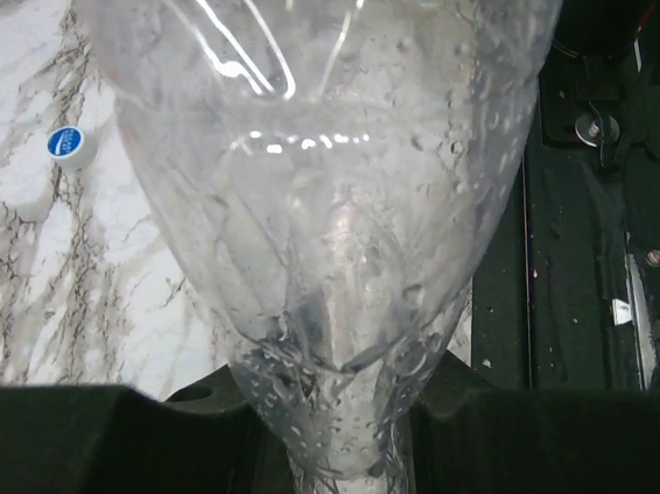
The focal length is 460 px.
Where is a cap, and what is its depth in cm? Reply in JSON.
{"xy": [71, 150], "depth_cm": 32.9}
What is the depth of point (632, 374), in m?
0.264
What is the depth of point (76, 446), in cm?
3.2
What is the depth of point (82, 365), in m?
0.284
